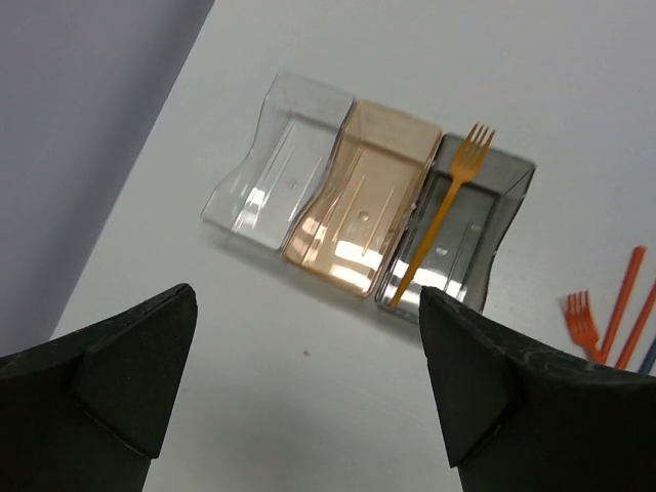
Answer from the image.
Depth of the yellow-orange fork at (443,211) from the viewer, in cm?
34
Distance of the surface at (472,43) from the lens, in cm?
43
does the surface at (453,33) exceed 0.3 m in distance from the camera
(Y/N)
Y.
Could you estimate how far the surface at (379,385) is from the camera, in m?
0.36
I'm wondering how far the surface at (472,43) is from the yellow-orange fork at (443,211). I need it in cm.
22
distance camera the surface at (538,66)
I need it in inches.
16
